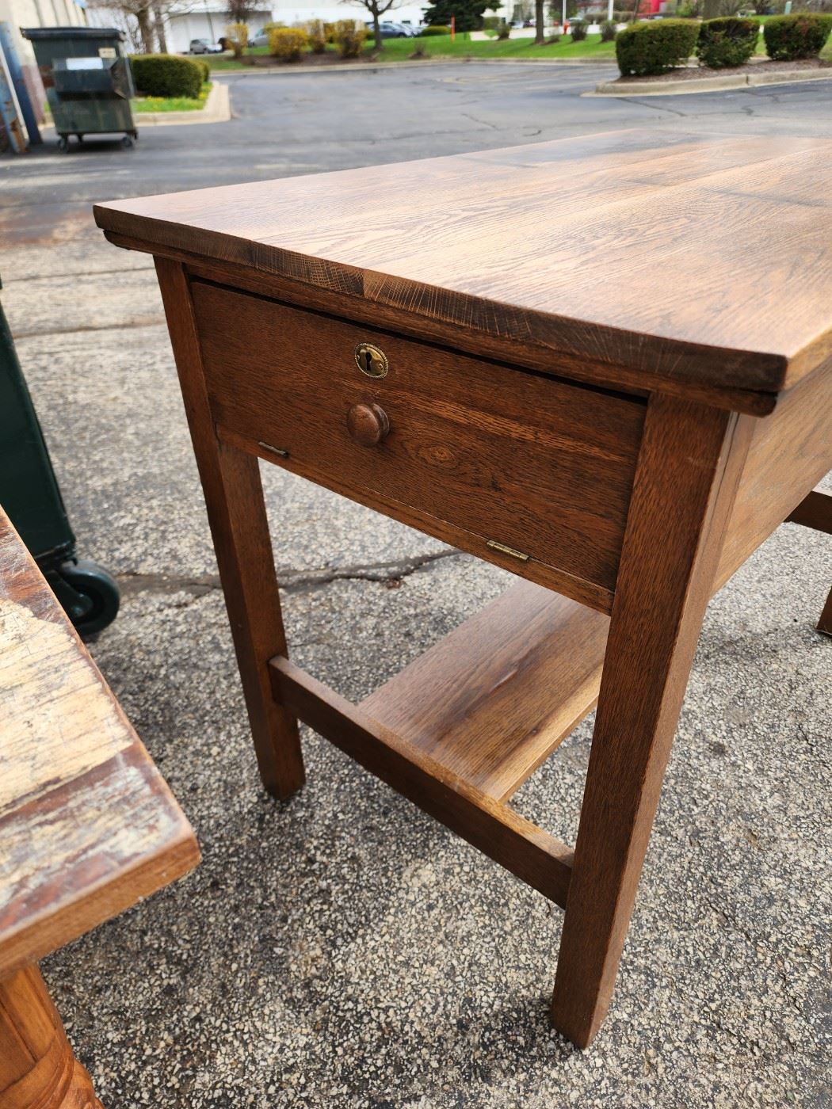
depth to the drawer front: 100.5 cm
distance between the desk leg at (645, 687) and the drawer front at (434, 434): 33.0 cm
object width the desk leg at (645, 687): 7.7 cm
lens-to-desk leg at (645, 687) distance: 99.4 cm
